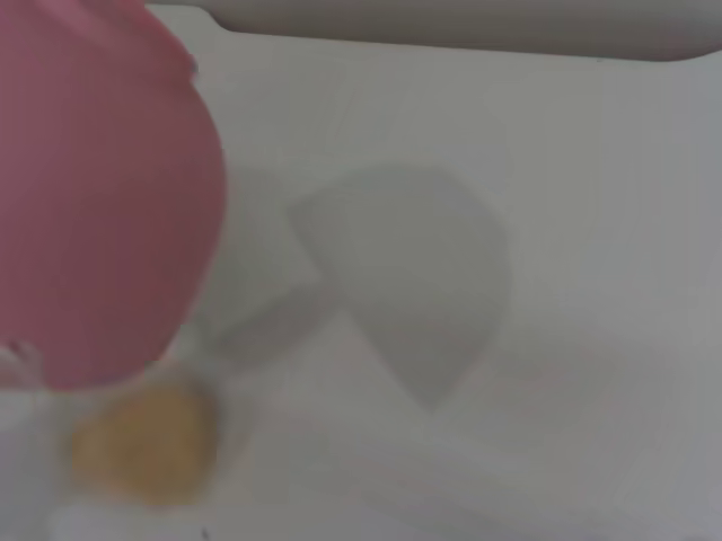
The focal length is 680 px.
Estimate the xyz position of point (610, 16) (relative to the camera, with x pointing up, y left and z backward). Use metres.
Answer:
(0.144, -0.136, -0.387)

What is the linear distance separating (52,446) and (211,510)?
104 mm

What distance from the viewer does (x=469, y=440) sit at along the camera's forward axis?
0.937ft

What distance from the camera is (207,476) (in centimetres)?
31.6

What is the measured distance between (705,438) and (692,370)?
0.028 metres

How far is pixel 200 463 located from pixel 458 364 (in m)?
0.129

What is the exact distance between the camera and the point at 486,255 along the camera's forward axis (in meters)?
0.329

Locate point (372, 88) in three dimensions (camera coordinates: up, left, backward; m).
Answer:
(0.112, -0.003, -0.417)

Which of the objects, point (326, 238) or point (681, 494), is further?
point (326, 238)

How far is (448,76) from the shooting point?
1.315 feet

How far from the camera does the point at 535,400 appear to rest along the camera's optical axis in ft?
0.935

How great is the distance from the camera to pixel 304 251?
0.367 metres

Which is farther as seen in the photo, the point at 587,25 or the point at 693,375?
the point at 587,25

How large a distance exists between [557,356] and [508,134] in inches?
5.15

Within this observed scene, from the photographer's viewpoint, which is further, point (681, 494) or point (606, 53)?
point (606, 53)

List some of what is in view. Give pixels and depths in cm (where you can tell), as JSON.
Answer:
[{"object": "pastry", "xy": [144, 441], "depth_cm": 33.6}, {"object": "bowl", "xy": [96, 192]}]

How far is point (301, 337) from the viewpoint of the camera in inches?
13.35

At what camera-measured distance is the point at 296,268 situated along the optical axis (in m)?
0.363
